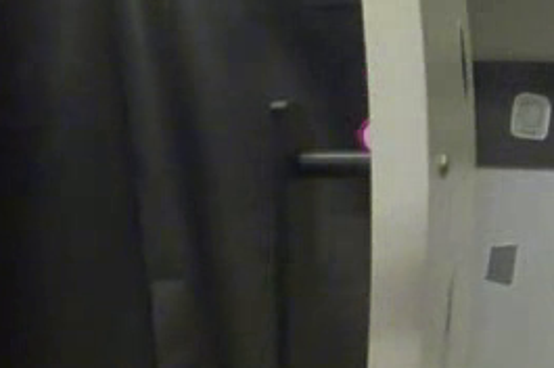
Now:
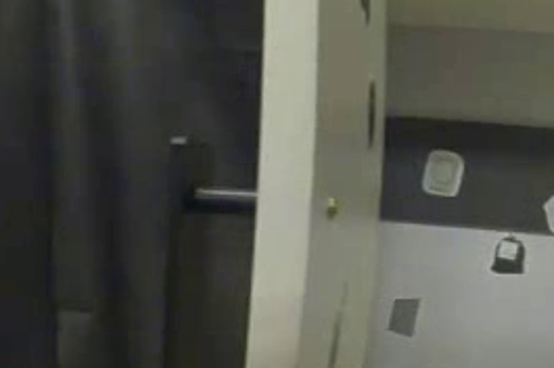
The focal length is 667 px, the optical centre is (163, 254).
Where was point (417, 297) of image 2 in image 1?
[514, 245]
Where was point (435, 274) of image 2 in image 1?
[531, 220]
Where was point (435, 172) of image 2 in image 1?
[523, 115]
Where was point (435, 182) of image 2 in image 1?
[523, 126]
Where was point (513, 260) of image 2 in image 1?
out of view
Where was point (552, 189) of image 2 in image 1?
out of view
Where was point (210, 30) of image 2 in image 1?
out of view
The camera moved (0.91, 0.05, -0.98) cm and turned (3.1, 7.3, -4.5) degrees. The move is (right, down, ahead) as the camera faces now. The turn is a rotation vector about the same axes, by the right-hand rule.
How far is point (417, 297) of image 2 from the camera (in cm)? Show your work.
Match in image 1: (514, 245)
Lens distortion: too large to triangulate
Estimated depth ≈ 58.7 cm
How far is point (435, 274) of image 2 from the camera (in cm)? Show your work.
Match in image 1: (531, 220)
Lens distortion: too large to triangulate
Estimated depth ≈ 57.5 cm
